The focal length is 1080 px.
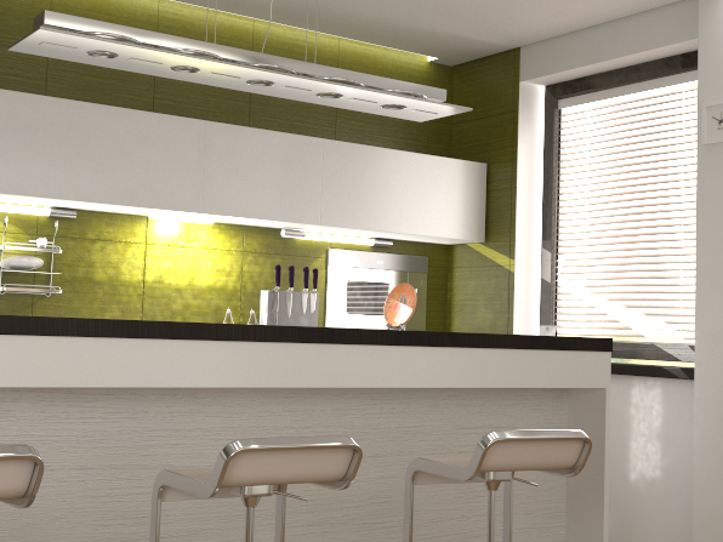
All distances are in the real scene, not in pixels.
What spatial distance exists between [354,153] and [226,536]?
2.40 meters

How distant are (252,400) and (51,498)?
719mm

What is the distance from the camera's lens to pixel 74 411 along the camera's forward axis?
3240 mm

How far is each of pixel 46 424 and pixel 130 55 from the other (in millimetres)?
1195

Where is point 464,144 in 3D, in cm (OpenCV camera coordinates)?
(58, -71, 608)

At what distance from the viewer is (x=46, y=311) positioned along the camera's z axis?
4825 millimetres

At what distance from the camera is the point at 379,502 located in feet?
12.7

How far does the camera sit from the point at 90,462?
10.7 ft

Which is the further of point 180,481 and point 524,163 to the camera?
point 524,163

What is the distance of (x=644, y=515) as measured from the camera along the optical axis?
487 cm

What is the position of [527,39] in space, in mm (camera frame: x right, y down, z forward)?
(861, -1205, 5564)

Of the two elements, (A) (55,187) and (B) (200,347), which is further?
(A) (55,187)

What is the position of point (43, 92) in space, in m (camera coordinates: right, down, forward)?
(-1.44, -0.81, 4.83)

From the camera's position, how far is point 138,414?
11.0ft

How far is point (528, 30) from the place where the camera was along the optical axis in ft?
17.7

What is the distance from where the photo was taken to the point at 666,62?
5103 mm

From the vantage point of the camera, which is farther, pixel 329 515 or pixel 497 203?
pixel 497 203

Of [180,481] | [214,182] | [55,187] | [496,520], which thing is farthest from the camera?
[214,182]

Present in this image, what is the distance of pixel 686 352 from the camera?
492 cm

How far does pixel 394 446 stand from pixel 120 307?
1734 millimetres

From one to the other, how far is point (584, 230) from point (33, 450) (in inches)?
148

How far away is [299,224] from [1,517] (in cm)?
246

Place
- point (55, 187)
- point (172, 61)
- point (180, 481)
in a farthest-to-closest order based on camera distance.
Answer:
point (55, 187)
point (172, 61)
point (180, 481)
